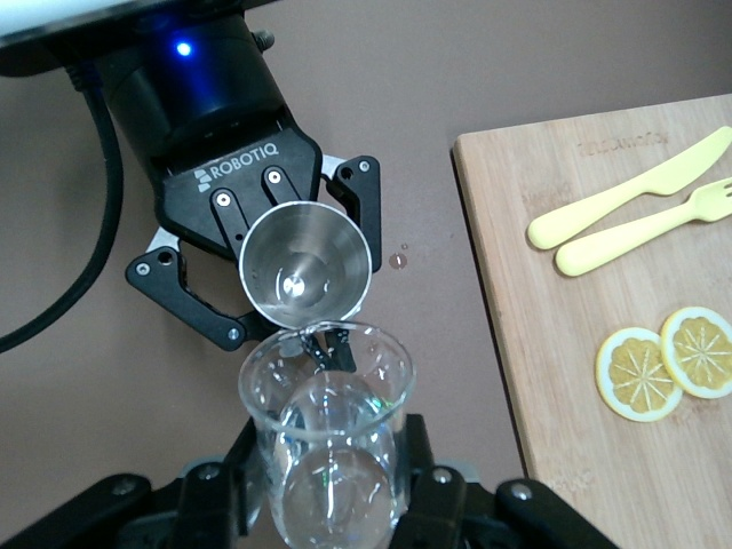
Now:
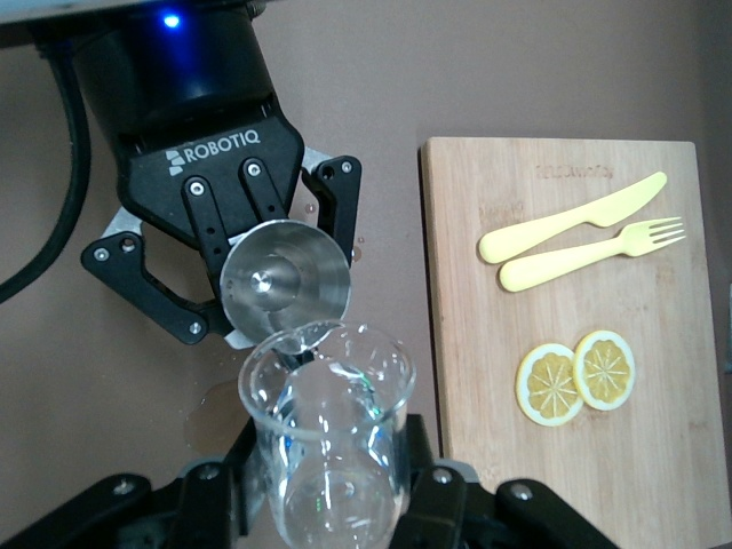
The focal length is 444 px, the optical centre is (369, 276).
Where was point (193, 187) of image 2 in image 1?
[220, 198]
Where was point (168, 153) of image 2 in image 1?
[196, 172]
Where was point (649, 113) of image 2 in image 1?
[701, 70]
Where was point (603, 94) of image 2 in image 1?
[642, 61]
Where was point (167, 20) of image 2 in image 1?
[179, 48]
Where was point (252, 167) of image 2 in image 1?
[272, 175]
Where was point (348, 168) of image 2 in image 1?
[366, 167]
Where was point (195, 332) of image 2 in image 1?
[233, 338]
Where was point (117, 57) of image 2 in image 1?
[142, 91]
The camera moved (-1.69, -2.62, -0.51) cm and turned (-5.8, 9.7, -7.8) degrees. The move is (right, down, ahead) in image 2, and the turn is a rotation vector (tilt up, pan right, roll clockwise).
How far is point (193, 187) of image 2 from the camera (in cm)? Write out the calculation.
Same point in image 1: (220, 198)
Lens distortion: small
With the camera's turn undone = (220, 198) rotated by (5.8, -9.7, 7.8) degrees = (142, 116)
Parallax in y = 116 - 187 = -71 px
Pixels from centre = 116 - 276 = -160 px
Depth = (focal length · move down - pixels from centre · move ahead) / parallax = (444 · (-2.62) - (-160) · (-0.51)) / (-71) = (-1163.28 - 81.6) / (-71) = -1244.88 / (-71) = 17.5 cm
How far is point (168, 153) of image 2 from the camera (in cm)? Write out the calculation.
Same point in image 1: (196, 172)
Lens distortion: small
With the camera's turn undone = (196, 172) rotated by (5.8, -9.7, 7.8) degrees = (116, 81)
Parallax in y = 81 - 153 = -72 px
Pixels from centre = 81 - 276 = -195 px
Depth = (focal length · move down - pixels from centre · move ahead) / parallax = (444 · (-2.62) - (-195) · (-0.51)) / (-72) = (-1163.28 - 99.45) / (-72) = -1262.73 / (-72) = 17.5 cm
